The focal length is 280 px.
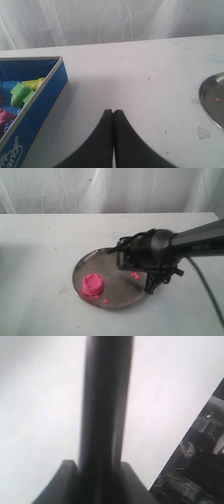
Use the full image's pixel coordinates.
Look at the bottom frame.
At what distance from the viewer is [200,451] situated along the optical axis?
2.77 meters

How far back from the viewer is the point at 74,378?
19.7 centimetres

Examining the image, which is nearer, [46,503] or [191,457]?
[46,503]

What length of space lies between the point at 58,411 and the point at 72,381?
0.94 inches

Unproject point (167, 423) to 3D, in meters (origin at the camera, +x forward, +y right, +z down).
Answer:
(0.405, 0.079, 0.004)

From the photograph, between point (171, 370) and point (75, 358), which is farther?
point (171, 370)

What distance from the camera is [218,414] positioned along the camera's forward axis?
2661 millimetres

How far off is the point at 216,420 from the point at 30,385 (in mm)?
2684

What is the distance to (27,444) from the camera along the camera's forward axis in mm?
190

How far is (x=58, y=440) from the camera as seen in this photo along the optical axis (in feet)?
0.70

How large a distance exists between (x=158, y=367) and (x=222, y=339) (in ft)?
0.60

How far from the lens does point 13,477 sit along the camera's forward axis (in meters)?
0.19

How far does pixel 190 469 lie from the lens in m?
2.83

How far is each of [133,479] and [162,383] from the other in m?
0.24

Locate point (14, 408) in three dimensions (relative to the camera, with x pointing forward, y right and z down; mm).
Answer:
(166, -58, -7)

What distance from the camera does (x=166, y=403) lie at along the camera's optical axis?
0.37m

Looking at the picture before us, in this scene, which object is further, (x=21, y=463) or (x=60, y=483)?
(x=21, y=463)
